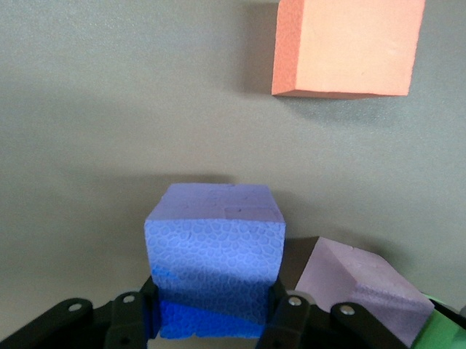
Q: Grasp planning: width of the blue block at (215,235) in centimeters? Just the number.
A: 5.6
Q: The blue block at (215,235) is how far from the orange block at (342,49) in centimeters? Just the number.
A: 11.0
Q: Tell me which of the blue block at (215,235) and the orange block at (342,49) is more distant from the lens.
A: orange block
